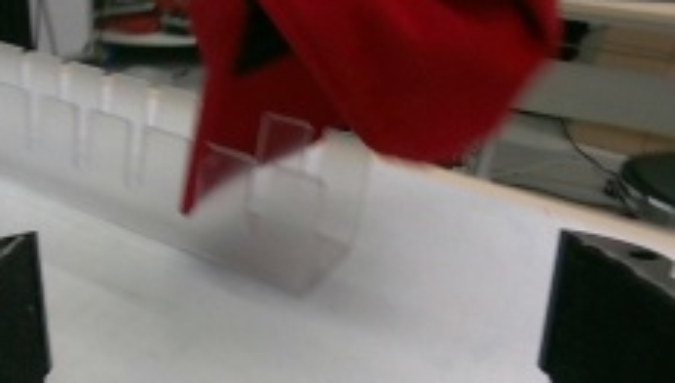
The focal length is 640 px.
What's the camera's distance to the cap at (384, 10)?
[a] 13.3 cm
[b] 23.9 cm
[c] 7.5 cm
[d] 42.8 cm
[b]
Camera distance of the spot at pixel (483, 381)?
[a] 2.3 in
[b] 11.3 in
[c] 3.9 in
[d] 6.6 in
[b]
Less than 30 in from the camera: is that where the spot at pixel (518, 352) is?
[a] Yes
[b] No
[a]
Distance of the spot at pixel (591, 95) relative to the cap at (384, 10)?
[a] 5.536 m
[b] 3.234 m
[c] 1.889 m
[c]
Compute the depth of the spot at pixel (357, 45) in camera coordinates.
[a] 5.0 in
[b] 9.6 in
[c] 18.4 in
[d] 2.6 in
[b]
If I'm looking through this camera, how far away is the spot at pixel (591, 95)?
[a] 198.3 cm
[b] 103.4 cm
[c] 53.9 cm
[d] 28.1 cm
[a]
